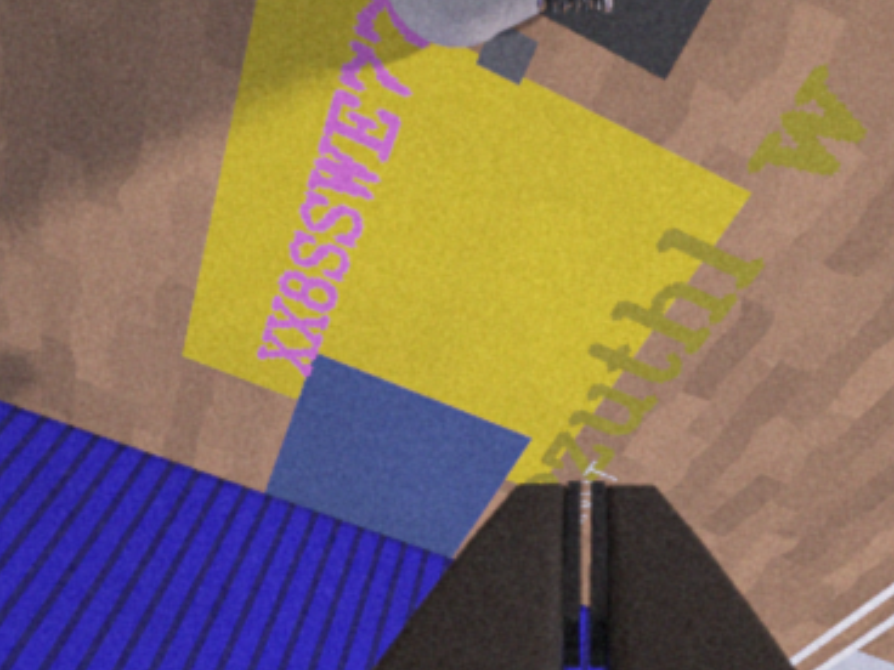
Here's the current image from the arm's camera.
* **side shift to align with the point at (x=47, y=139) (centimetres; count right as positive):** -13.5
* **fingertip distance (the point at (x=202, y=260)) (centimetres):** 16.6
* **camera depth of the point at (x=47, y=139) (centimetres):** 19.8
